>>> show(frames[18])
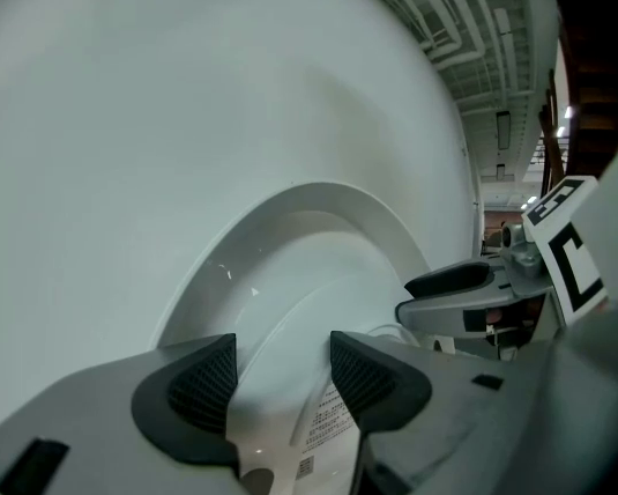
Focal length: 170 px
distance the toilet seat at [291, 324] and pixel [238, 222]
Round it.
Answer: approximately 6 cm
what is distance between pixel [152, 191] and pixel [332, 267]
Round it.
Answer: approximately 18 cm
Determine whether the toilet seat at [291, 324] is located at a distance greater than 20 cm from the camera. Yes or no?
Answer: no
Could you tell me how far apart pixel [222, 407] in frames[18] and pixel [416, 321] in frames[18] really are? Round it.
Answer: approximately 15 cm
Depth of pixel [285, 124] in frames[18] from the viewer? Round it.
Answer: approximately 19 cm
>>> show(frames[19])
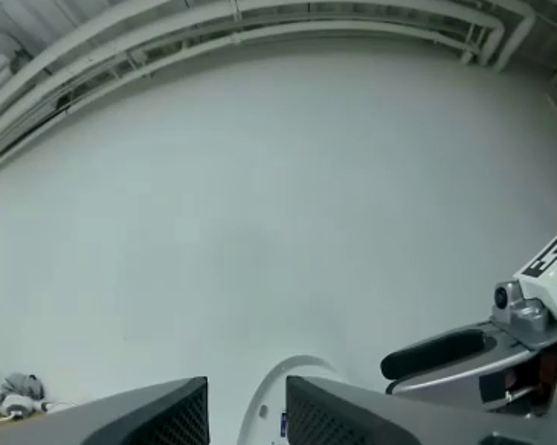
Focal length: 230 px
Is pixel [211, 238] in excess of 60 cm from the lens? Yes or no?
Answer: yes
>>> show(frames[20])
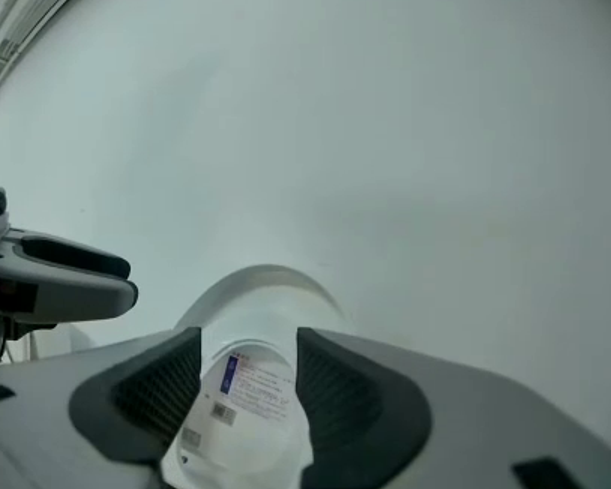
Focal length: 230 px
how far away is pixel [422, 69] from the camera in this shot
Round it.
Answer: approximately 38 cm
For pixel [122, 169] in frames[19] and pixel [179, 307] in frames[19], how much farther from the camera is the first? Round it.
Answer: approximately 29 cm
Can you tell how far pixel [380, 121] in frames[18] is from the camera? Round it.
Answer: approximately 33 cm
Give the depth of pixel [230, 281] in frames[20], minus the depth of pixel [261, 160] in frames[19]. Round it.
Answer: -63 cm
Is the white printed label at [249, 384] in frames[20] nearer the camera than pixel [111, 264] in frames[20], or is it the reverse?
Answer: pixel [111, 264] in frames[20]
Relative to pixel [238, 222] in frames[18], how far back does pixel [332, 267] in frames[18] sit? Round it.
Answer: approximately 9 cm
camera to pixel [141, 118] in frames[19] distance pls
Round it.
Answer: approximately 122 cm
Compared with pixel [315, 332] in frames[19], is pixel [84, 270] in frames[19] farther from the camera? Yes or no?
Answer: yes
